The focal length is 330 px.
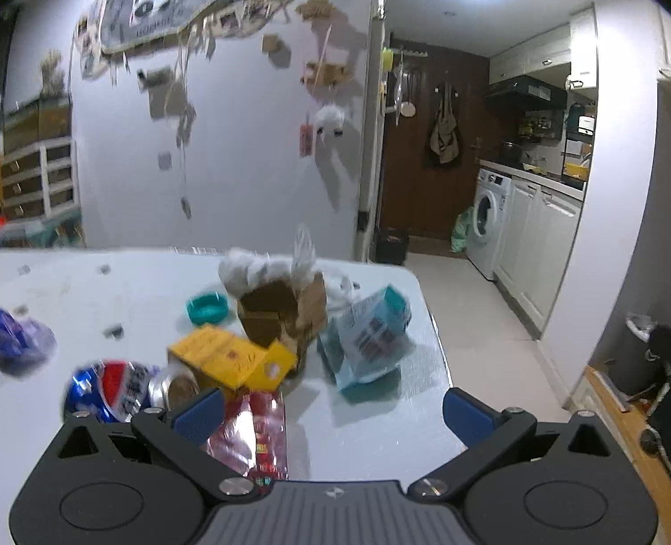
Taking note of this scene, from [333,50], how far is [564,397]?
5.563 feet

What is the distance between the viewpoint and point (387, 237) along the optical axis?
2.553m

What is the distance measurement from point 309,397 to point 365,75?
3.099ft

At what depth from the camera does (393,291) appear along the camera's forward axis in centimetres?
31.4

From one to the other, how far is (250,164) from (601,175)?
4.865 feet

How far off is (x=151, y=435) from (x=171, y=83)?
1.198 metres

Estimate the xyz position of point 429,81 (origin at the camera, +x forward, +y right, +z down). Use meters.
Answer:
(2.657, 0.865, -1.825)

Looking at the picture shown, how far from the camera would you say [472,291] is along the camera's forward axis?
2.275 m

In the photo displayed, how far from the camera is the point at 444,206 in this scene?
3.090 meters

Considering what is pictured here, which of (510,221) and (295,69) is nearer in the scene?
(295,69)

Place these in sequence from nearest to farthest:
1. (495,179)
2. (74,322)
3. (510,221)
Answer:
1. (74,322)
2. (510,221)
3. (495,179)

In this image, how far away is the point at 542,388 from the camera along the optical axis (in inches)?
52.36

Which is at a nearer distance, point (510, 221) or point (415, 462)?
point (415, 462)

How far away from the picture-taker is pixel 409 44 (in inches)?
99.79

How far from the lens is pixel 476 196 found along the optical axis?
274.7 centimetres

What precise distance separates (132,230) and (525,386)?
1881mm

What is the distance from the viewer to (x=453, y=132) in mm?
2804

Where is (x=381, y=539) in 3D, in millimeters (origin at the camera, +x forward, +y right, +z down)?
(41, 8, 44)

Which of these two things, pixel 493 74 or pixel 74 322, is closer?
pixel 74 322

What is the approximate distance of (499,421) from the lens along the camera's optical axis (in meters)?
0.090

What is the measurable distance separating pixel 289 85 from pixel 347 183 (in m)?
0.368

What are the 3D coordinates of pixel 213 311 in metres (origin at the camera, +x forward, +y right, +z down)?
(0.382, -0.149, 0.045)

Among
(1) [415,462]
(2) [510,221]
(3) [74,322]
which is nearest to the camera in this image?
(1) [415,462]
